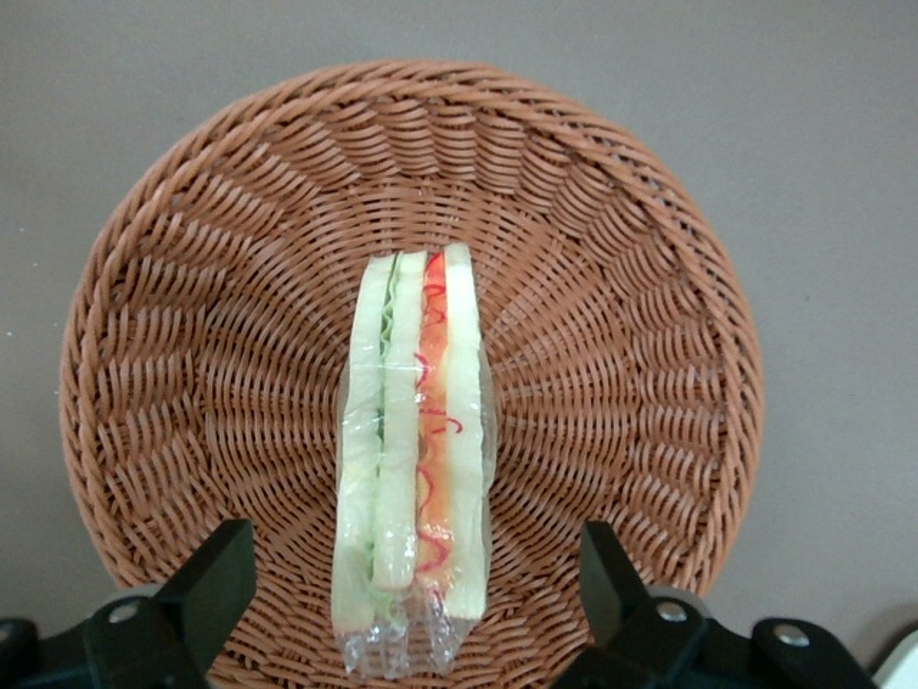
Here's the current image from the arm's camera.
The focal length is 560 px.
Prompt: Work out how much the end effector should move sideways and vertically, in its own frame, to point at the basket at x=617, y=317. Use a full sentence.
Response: Move the gripper 3 inches to the right and 2 inches up.

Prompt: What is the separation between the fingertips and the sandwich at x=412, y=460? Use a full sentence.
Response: The gap between the jaw tips and the sandwich at x=412, y=460 is about 1 inch.

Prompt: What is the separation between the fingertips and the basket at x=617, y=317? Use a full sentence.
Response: The gap between the jaw tips and the basket at x=617, y=317 is about 6 inches.

